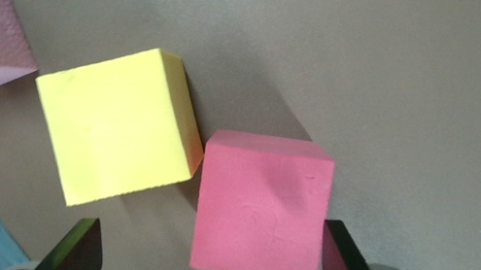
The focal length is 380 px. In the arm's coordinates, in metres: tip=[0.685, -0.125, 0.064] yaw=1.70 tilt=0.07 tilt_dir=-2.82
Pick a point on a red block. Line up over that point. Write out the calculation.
Red block: pixel (261, 206)
Where the gripper would land: (213, 232)
Offset right in the picture ≈ 0.023 m
Offset up in the picture ≈ 0.012 m
Picture right, in the arm's axes = (cos(yaw), sin(yaw)) = (cos(1.70), sin(1.70)) = (-0.129, 0.992)
Picture up, in the arm's axes = (-sin(yaw), cos(yaw)) = (-0.992, -0.129)
Move = offset right * picture right + offset up * picture up = 0.023 * (-0.129, 0.992) + 0.012 * (-0.992, -0.129) = (-0.015, 0.021) m
New position = tip + move = (0.685, -0.125) + (-0.015, 0.021) = (0.670, -0.104) m
Length of the move = sqrt((-0.015)^2 + 0.021^2) = 0.026 m
Lined up before the move (within 0.02 m)? 0.026 >= 0.02, so no
